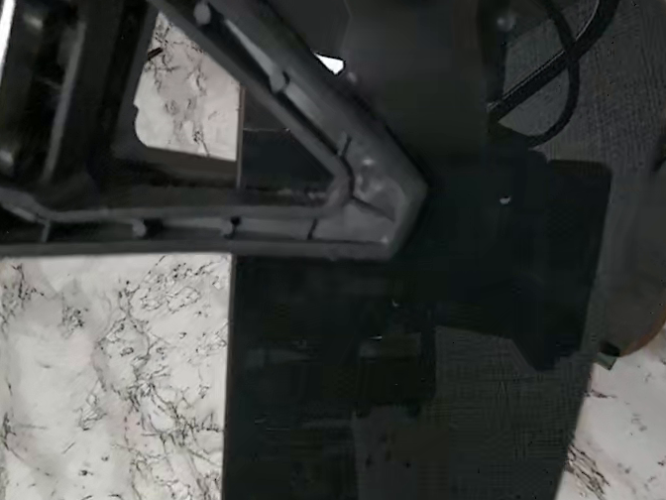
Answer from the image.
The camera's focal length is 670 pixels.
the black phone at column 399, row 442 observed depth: 0.138 m.
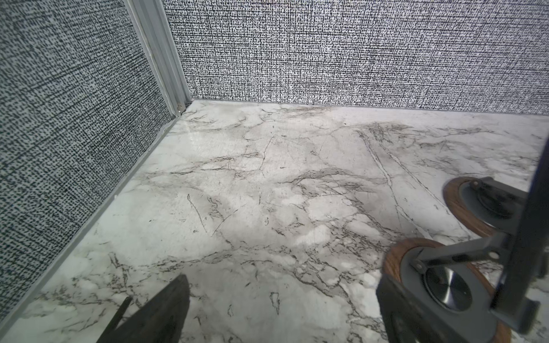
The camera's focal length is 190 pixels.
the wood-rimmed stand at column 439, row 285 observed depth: 0.163 m.
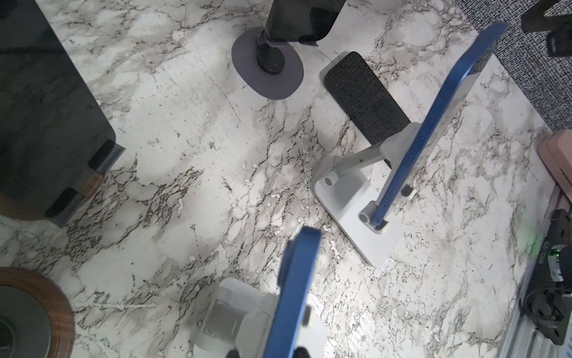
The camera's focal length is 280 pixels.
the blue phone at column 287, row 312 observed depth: 0.072 m.
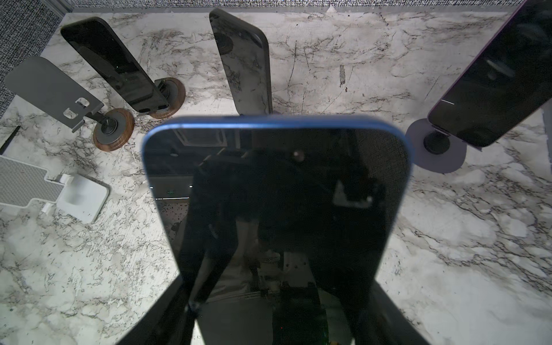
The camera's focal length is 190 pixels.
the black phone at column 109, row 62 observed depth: 0.299 m.
